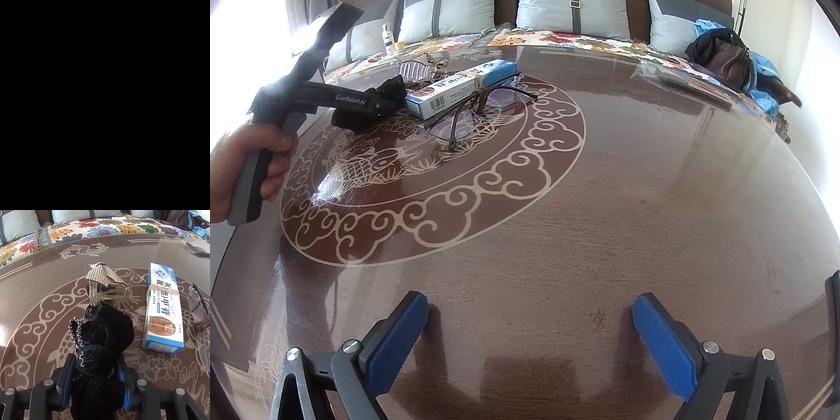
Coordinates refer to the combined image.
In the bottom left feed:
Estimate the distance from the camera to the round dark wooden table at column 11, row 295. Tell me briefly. Its depth is about 7.6 inches.
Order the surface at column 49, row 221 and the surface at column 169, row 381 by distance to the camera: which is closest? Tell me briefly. Looks like the surface at column 169, row 381.
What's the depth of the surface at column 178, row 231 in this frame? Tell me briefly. Roughly 27.6 inches.
